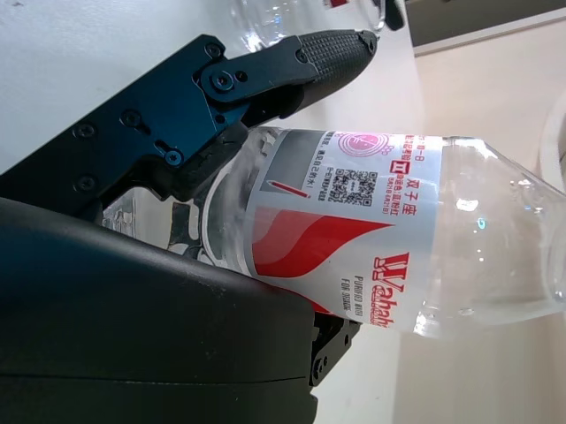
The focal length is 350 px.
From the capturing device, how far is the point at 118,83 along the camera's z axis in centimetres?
15.8
